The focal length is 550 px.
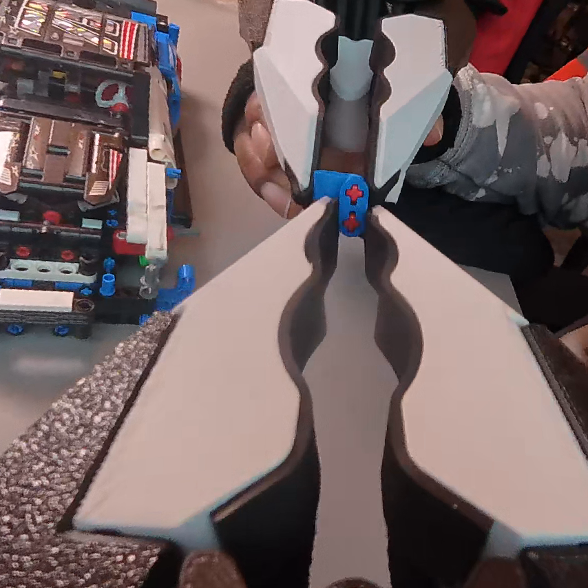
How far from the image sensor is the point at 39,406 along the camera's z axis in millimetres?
218

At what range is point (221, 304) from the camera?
0.333 ft

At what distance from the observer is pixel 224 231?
12.70 inches

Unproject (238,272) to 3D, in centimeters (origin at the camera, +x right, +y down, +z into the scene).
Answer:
(-1.0, -0.4, 10.8)

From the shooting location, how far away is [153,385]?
86mm

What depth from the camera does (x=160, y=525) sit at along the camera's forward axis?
0.221ft

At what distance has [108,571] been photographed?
6.4 centimetres

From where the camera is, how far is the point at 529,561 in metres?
0.060

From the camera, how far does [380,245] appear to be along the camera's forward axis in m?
0.117

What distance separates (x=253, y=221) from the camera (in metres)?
0.337
